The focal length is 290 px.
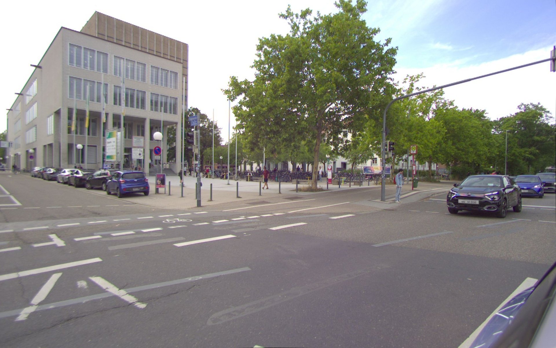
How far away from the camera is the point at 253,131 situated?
17239mm

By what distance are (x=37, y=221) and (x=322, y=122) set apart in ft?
57.0

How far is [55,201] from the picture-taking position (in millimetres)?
14003

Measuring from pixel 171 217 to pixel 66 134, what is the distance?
37.8 meters

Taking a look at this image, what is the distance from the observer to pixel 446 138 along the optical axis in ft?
119

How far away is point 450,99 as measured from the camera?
120ft

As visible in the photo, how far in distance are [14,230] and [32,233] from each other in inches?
40.5

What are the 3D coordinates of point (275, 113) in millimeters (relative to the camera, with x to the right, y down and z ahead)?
(68, -3037, 15823)

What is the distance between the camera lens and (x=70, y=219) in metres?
8.93

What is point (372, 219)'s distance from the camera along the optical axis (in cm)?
959

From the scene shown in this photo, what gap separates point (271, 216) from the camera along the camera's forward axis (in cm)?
1007

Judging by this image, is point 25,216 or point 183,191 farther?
point 183,191

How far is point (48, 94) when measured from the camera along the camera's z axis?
4426 cm

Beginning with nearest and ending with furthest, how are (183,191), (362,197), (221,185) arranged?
1. (362,197)
2. (183,191)
3. (221,185)

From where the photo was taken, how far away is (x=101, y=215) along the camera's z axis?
9.94 meters

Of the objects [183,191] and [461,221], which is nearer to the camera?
[461,221]

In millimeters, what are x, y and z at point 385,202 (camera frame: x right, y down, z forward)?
(5853, 1587, 15079)

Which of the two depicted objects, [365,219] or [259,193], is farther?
[259,193]

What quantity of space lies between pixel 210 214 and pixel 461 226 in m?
7.89

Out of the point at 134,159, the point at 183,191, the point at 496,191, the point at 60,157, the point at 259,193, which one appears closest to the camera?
the point at 496,191

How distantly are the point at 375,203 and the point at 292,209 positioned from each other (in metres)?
5.02

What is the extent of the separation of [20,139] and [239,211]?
291ft

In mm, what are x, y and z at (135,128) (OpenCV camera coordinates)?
(-24044, -6984, 49606)
